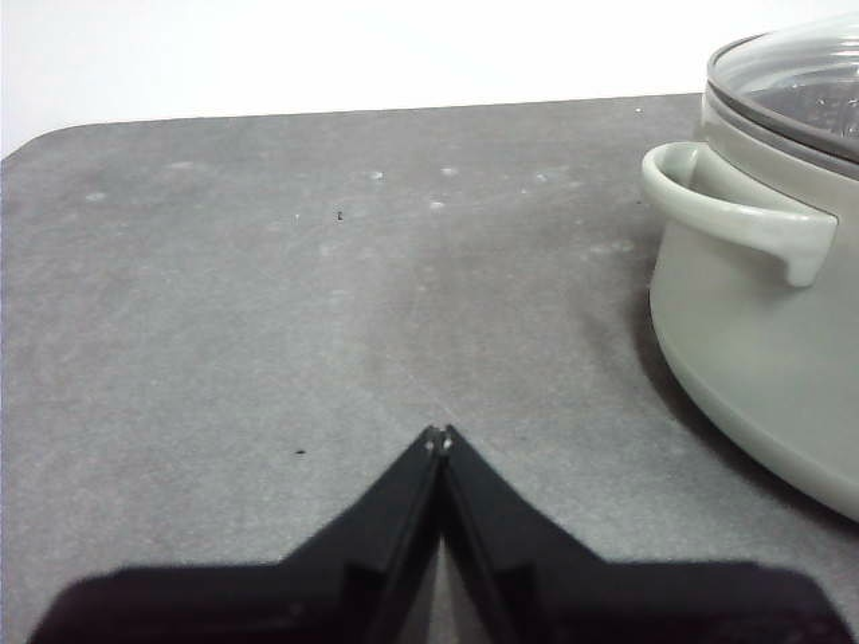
the pot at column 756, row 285 side-to-side offset from the gripper axis ... 11 cm to the right
the pot along-axis offset from the gripper tips ... 9 cm
